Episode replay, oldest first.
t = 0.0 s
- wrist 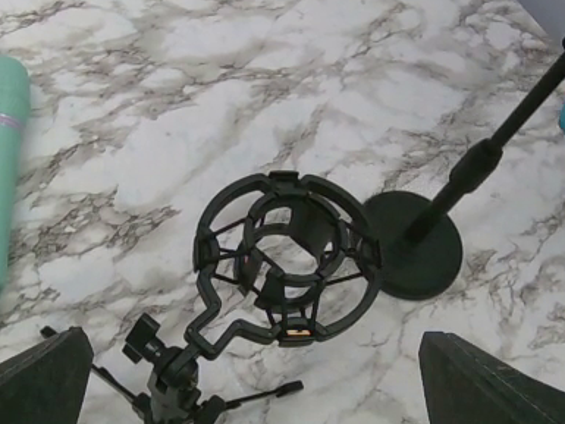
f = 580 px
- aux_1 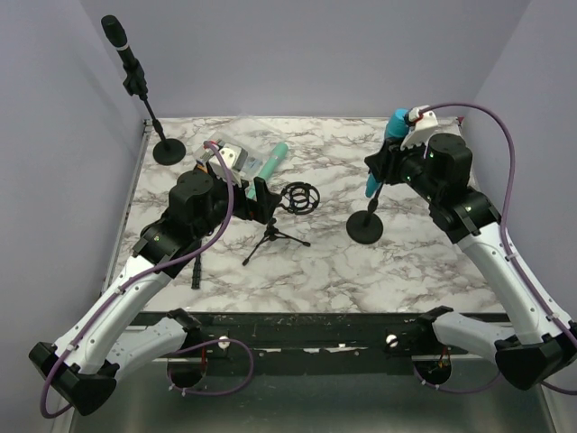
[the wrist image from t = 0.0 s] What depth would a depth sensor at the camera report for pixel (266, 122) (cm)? Looking through the camera, pixel (266, 122) is about 57.7 centimetres away.
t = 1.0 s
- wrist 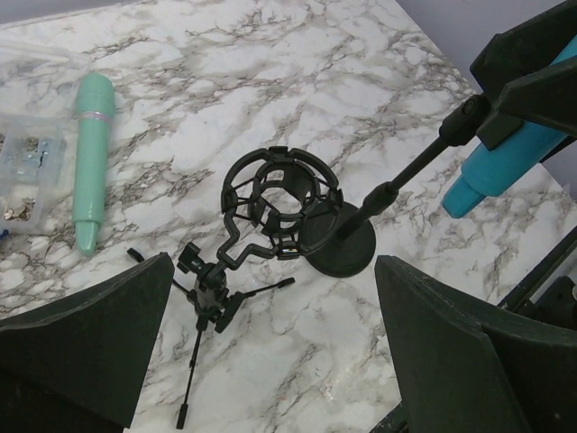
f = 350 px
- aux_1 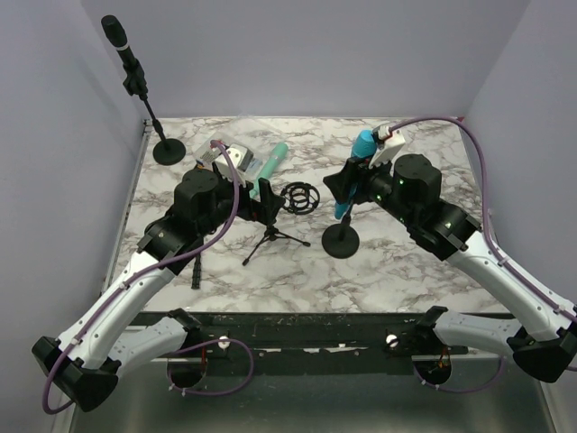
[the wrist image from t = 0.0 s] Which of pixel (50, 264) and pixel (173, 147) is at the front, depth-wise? Between pixel (50, 264) and pixel (173, 147), the one more in the foreground is pixel (50, 264).
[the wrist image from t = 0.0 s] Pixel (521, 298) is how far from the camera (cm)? The camera is separated from pixel (521, 298) by 54.4 centimetres.
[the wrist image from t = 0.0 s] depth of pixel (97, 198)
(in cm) The camera sees pixel (97, 198) at a depth of 49.0 centimetres.
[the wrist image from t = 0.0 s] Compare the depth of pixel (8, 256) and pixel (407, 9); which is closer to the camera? Checking pixel (8, 256) against pixel (407, 9), the one with less depth is pixel (8, 256).
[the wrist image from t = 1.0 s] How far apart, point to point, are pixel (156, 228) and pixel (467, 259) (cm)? The distance of pixel (156, 228) from pixel (467, 259) is about 44.9 centimetres.
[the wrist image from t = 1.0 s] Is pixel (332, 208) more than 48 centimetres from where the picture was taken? No
